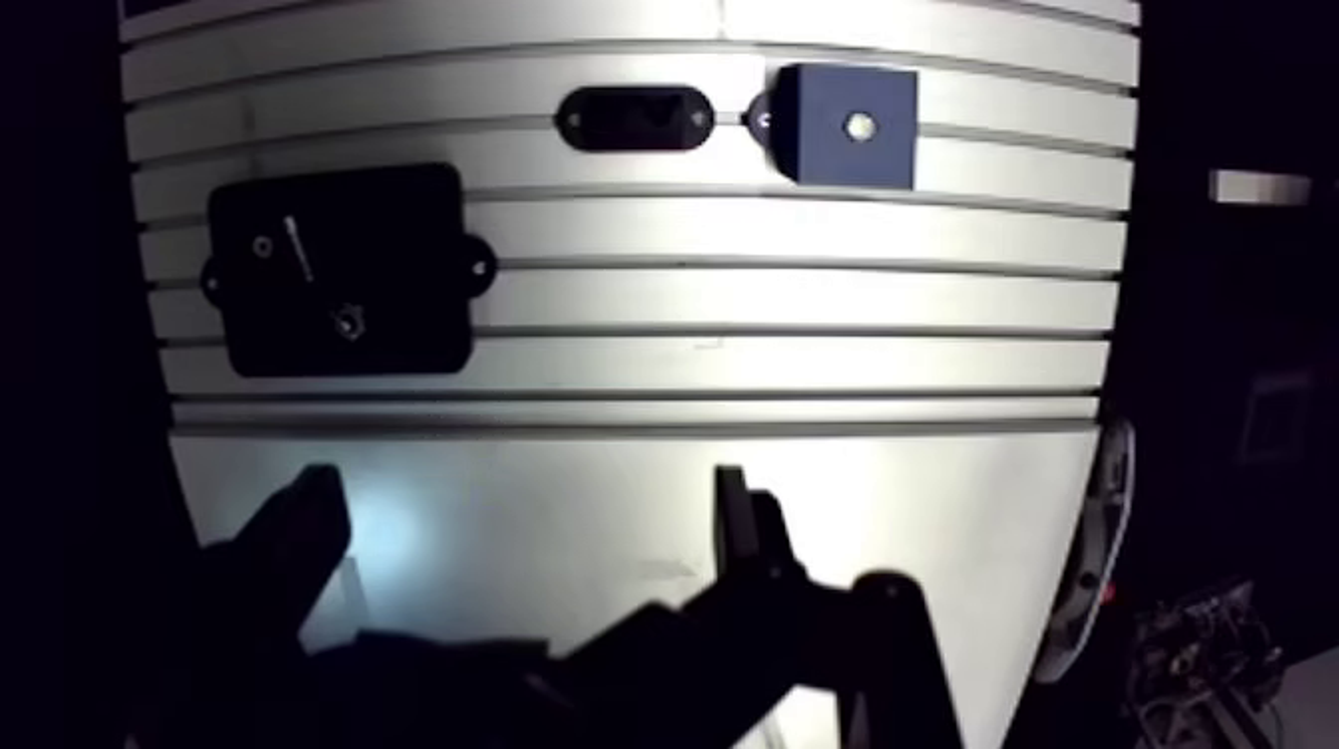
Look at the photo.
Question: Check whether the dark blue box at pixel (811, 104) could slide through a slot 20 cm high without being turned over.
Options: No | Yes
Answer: Yes

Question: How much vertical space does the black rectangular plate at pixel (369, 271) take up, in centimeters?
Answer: 1.6 cm

